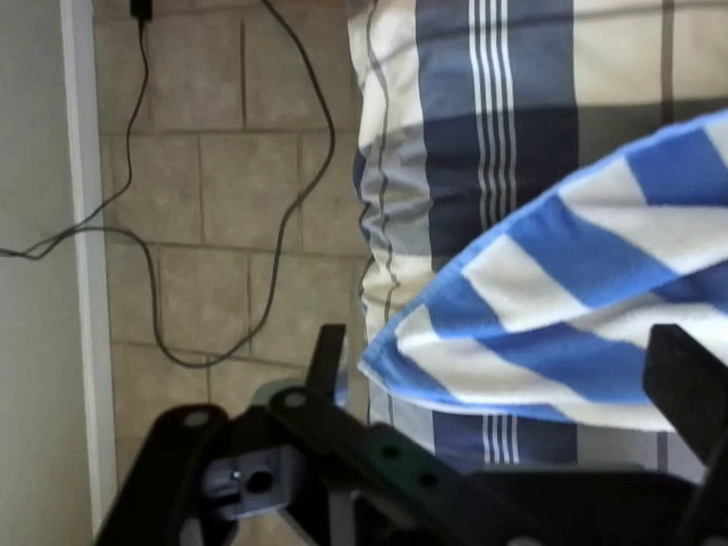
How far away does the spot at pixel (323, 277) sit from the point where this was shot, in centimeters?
About 149.5 centimeters.

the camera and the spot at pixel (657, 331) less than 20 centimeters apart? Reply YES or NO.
YES.

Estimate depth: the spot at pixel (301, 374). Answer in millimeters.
About 1612 millimeters.

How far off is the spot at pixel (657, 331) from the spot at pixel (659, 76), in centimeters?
About 43.7 centimeters.

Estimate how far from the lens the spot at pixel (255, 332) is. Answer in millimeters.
About 1615 millimeters.

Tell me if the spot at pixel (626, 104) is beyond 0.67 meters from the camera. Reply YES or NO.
NO.

